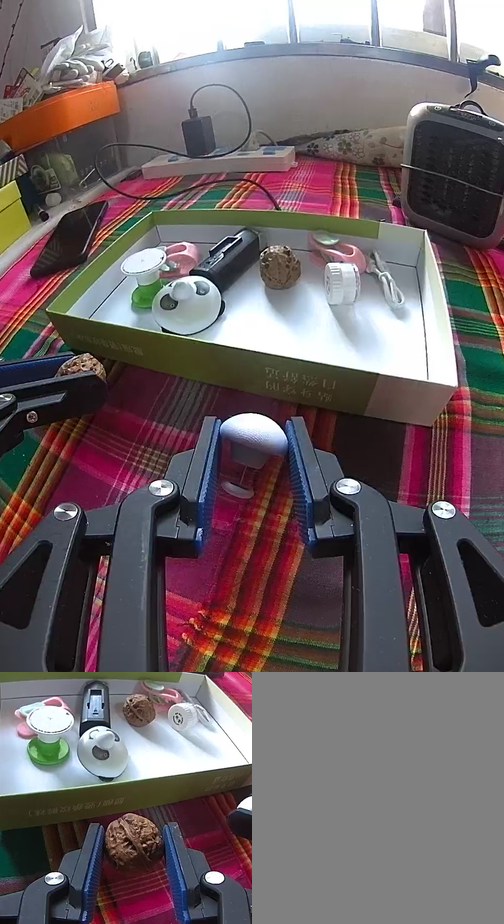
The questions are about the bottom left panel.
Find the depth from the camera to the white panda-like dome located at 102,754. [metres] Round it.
approx. 0.18 m

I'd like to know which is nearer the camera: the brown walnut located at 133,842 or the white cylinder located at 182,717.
the brown walnut

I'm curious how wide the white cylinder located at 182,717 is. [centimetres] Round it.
approx. 3 cm

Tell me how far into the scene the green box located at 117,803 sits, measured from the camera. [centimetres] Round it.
approx. 16 cm

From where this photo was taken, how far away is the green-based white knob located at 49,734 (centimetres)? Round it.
approx. 16 cm

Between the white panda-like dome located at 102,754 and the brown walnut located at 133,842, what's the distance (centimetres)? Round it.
approx. 8 cm

